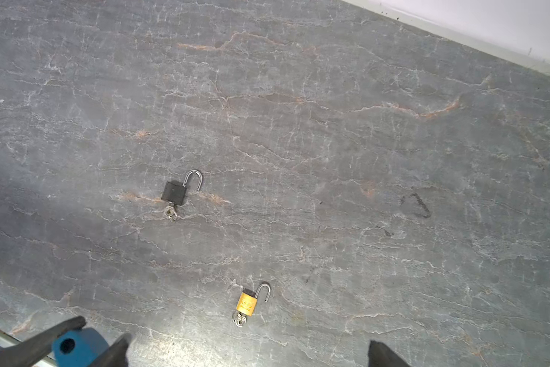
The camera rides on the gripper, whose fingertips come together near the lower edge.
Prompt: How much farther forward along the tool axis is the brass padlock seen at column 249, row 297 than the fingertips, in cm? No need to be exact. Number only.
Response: 21

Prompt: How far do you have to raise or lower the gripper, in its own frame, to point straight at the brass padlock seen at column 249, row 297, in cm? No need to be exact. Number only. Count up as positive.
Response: -17

